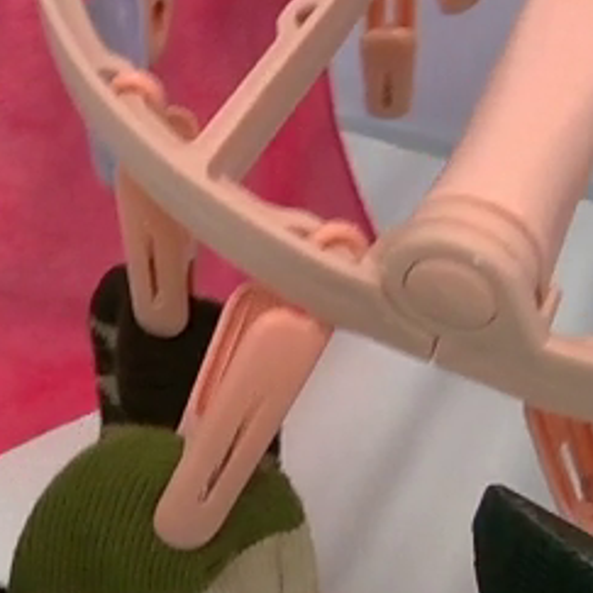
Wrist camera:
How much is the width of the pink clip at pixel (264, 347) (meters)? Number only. 0.021
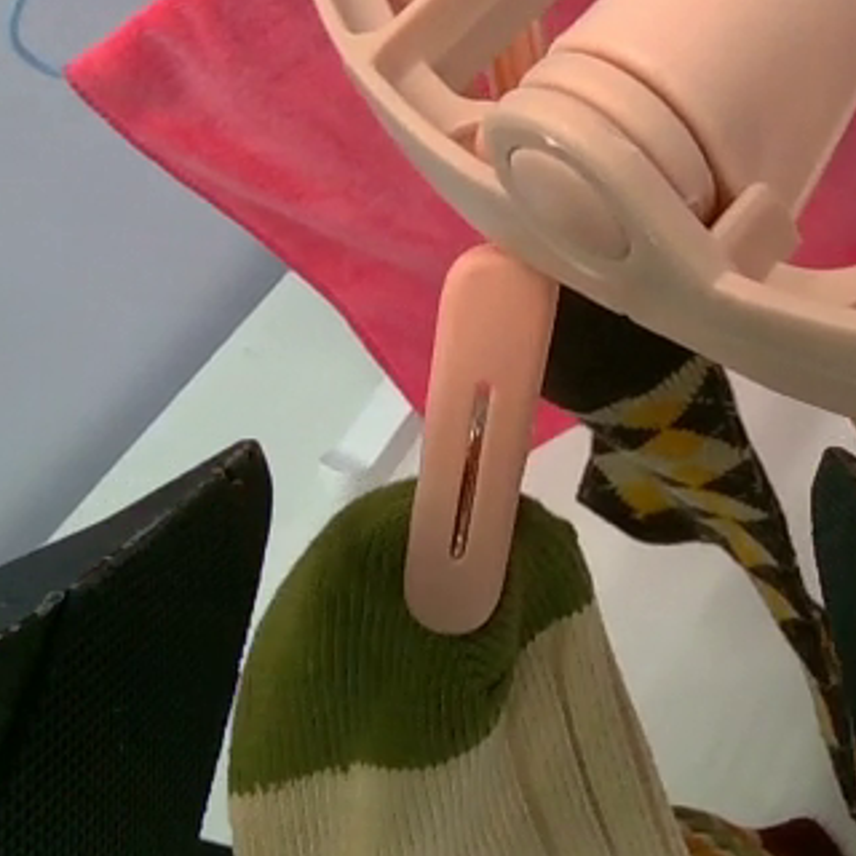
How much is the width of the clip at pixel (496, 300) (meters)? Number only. 0.015
